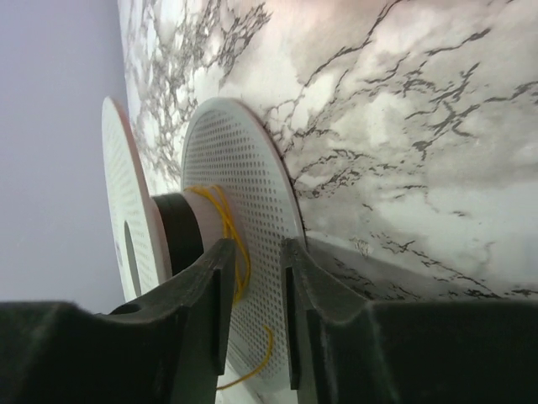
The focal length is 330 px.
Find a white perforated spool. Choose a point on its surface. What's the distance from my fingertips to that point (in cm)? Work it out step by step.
Where the fingertips would meet: at (257, 247), depth ≈ 14.9 cm
White perforated spool: at (229, 151), depth ≈ 20.7 cm
Forward = object depth − fingertip depth = 20.7 − 14.9 = 5.8 cm
Right of the fingertips ≈ -2.0 cm
Down from the fingertips ≈ -5.3 cm
Distance = √(forward² + right² + down²) = √(5.8² + (-2.0)² + (-5.3)²) = 8.1 cm
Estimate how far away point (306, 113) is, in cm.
14.2
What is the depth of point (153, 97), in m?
0.414
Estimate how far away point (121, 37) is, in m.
0.651
